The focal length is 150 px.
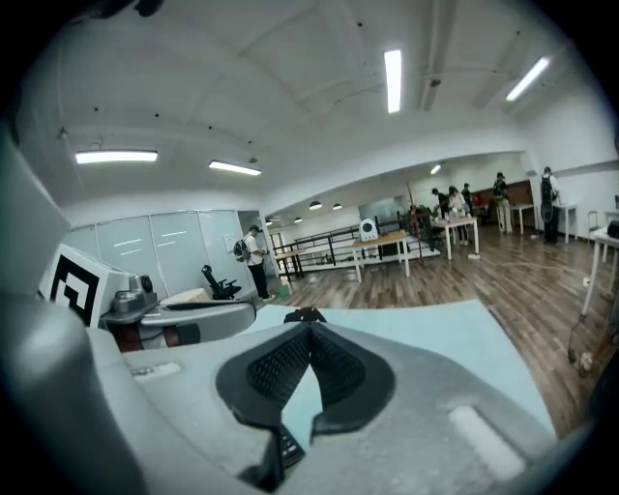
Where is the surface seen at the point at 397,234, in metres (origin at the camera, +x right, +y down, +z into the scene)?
(1.658, -0.294, 2.601)

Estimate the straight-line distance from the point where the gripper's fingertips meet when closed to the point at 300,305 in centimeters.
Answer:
250.0

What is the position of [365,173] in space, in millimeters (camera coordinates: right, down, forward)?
(1239, -1806, 3125)

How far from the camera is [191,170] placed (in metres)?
2.625

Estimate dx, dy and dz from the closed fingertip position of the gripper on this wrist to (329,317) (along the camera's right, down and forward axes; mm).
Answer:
(87, 281, 567)

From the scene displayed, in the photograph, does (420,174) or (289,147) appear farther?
(420,174)

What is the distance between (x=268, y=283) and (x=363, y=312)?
3875mm

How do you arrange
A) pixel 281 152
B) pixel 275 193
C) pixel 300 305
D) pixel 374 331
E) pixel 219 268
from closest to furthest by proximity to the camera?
1. pixel 374 331
2. pixel 300 305
3. pixel 219 268
4. pixel 281 152
5. pixel 275 193

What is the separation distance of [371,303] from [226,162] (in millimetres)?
3361

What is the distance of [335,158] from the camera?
333.2 cm

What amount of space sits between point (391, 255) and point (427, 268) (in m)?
1.248

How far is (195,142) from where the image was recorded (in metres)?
2.043

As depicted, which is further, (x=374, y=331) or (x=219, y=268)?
(x=219, y=268)

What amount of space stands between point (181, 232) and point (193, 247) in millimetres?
422

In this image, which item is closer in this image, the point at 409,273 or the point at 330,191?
the point at 409,273

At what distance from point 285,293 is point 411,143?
438.8 cm

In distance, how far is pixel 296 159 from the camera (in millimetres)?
3753

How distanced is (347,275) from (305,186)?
260.7 centimetres

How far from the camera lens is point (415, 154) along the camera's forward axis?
2531mm

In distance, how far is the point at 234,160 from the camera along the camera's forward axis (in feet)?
10.290

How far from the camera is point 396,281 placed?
2.283 metres

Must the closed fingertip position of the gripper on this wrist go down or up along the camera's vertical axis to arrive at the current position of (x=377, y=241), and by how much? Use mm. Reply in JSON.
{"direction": "up", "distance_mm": 201}

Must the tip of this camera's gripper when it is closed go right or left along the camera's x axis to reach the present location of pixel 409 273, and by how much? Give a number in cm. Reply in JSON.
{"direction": "right", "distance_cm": 183.2}

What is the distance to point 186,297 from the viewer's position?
1674mm

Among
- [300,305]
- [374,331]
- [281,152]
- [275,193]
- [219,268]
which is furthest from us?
[275,193]

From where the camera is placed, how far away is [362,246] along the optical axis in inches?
96.76

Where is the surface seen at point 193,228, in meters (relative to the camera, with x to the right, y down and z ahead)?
(-2.608, -0.459, 2.665)
